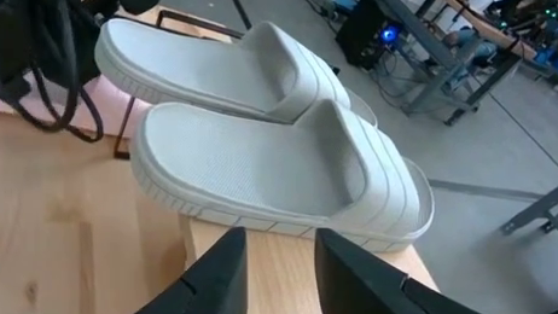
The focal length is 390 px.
What distance is pixel (530, 196) from the camera at, in mm? A rough figure will do.
Answer: 3339 mm
the depth at pixel (70, 145), in mm? A rough figure will do.
Answer: 410 mm
Which of these is closer to the viewer: pixel (534, 297) or pixel (59, 16)?
Answer: pixel (59, 16)
Out of pixel (487, 50) and pixel (172, 44), which is closer in?
Answer: pixel (172, 44)
